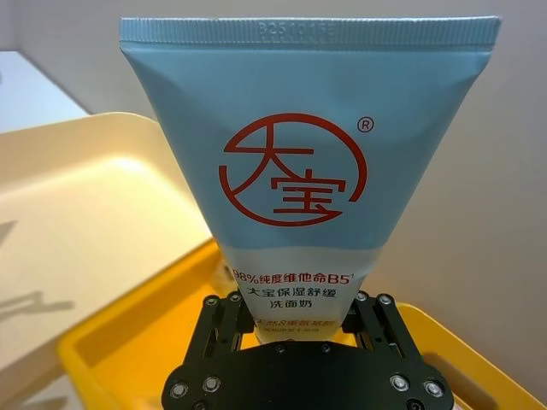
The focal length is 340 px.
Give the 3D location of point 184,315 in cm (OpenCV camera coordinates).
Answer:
(-9.9, 12.1, 36.6)

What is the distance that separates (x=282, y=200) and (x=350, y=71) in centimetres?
3.9

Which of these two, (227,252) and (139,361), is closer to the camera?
(227,252)

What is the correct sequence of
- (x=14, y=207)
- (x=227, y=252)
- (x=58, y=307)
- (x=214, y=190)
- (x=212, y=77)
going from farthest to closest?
(x=14, y=207) > (x=58, y=307) > (x=227, y=252) > (x=214, y=190) > (x=212, y=77)

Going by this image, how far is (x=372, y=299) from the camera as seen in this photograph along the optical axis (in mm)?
151

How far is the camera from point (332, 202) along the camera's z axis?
9.4cm

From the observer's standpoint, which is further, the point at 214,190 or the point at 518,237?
the point at 518,237

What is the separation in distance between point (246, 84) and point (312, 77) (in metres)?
0.014

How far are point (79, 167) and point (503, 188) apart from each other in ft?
1.632

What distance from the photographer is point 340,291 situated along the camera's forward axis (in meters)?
0.126

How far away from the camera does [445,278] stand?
1.040 feet

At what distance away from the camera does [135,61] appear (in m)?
0.071

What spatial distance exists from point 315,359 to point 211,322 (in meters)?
0.048

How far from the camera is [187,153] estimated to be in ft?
0.281

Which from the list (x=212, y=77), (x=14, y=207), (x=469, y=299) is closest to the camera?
(x=212, y=77)

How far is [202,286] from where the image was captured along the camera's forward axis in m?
0.397

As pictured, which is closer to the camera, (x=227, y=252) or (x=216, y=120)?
(x=216, y=120)

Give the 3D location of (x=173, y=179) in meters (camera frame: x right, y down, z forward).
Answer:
(-0.149, -0.037, 0.495)

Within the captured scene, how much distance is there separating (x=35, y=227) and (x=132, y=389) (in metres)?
0.222

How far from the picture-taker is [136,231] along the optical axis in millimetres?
429

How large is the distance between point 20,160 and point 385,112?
0.465 meters

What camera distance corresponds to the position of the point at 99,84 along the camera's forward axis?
21.07 inches

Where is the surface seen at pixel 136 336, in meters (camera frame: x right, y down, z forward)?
(-0.138, 0.131, 0.332)
